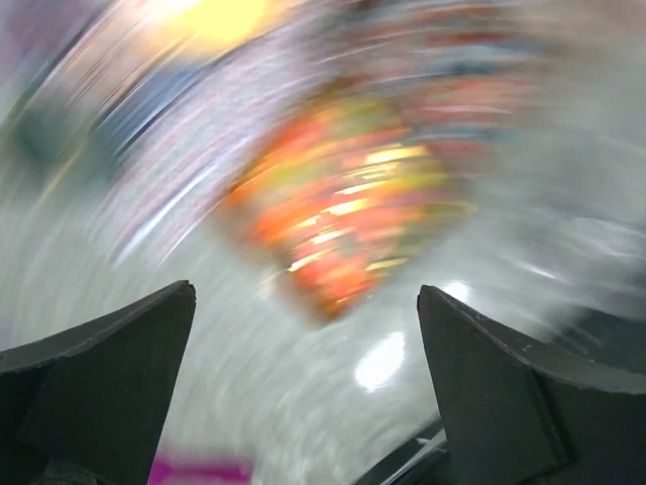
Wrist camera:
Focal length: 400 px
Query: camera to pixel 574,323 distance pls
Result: 37.5 cm
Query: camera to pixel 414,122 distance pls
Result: 37.8 cm
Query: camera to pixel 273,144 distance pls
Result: 41.1 cm
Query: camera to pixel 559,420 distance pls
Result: 6.2 cm
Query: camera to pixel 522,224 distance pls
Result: 37.5 cm
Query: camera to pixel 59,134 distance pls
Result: 47.0 cm
